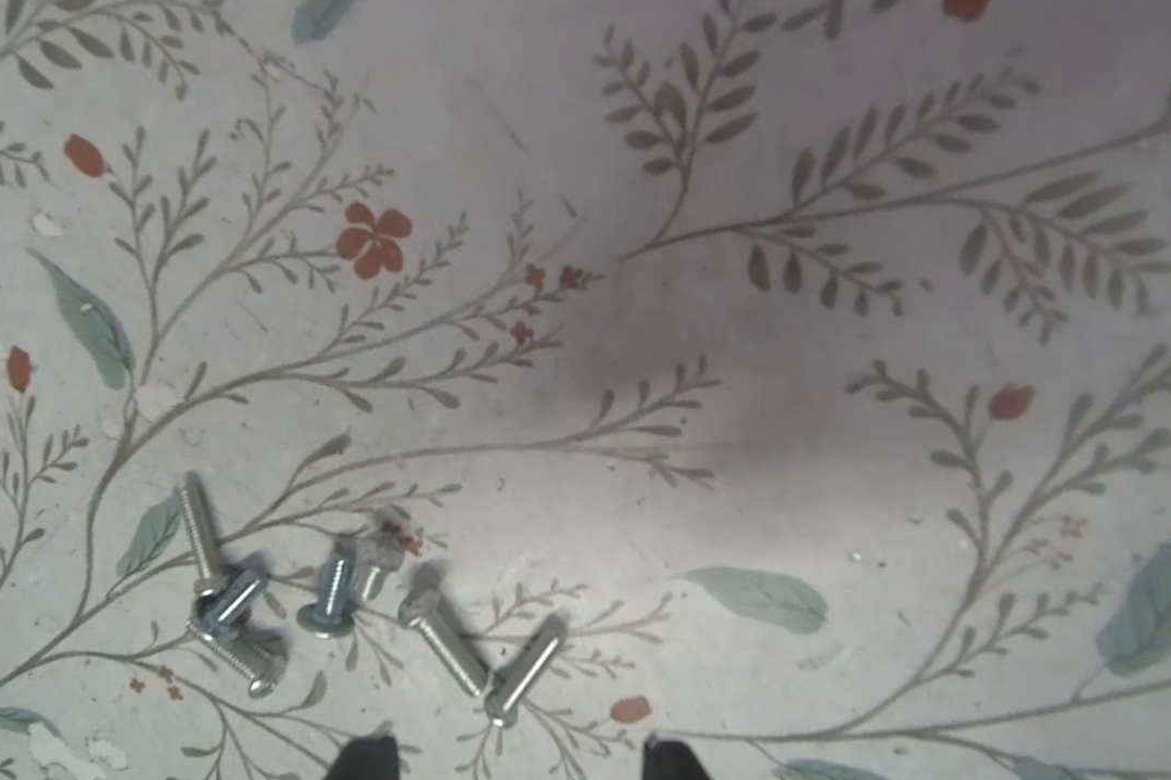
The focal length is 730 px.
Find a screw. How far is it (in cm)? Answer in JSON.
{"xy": [425, 616], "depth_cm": 14.6}
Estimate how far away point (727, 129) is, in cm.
11.8
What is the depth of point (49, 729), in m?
0.189
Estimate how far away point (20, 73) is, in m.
0.145
